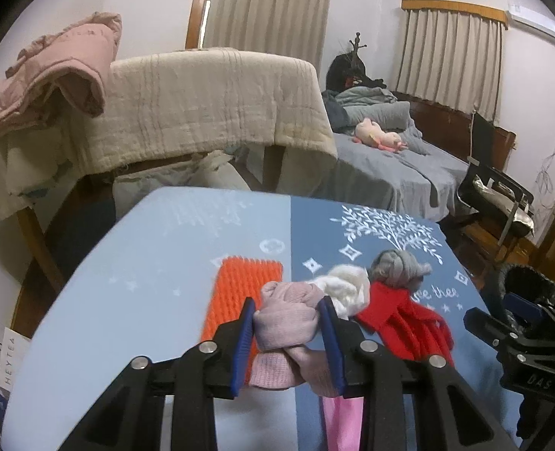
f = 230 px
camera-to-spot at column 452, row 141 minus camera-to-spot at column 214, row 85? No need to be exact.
1.46 meters
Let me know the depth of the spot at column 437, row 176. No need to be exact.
1.00 meters
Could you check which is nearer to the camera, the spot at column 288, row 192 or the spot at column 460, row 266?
the spot at column 460, row 266
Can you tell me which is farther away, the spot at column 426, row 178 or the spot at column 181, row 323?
the spot at column 426, row 178
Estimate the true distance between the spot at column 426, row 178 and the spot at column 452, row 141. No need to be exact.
1.77 meters
